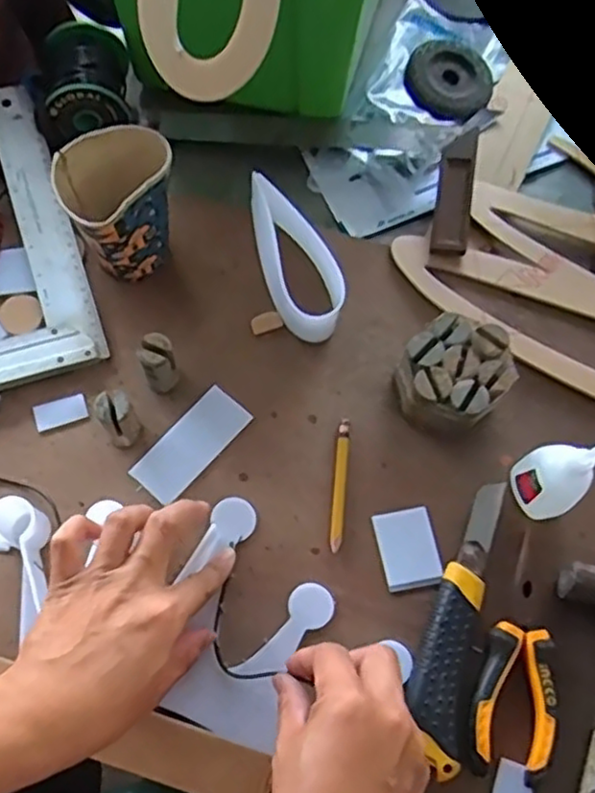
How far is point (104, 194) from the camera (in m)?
0.472
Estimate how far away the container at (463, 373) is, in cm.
48.5
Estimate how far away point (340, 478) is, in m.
0.485
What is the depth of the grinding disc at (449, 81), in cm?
59.6
